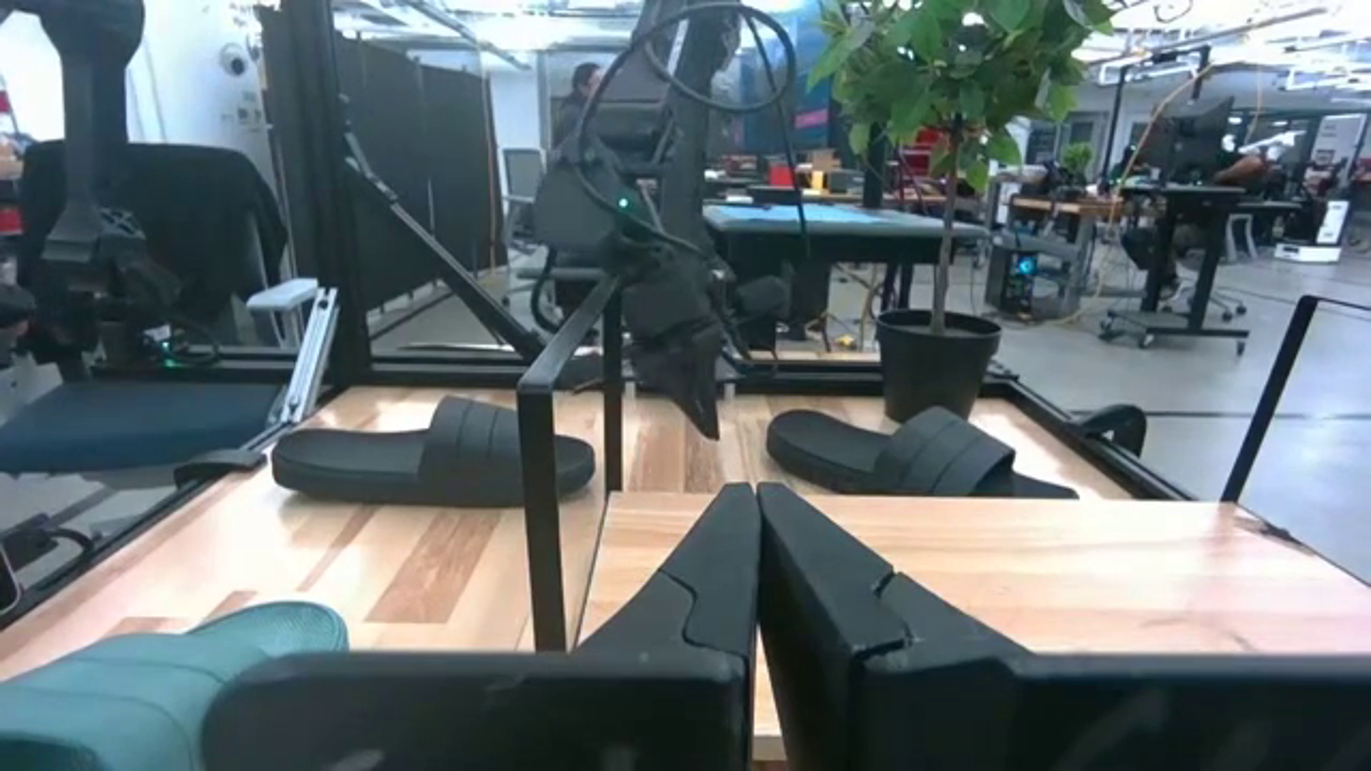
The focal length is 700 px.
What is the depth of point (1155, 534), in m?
0.403
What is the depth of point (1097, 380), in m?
3.233
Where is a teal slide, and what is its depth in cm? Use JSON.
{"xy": [101, 714], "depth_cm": 23.4}
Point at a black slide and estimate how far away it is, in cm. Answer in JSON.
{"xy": [939, 459], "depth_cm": 49.0}
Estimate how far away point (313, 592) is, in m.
0.408
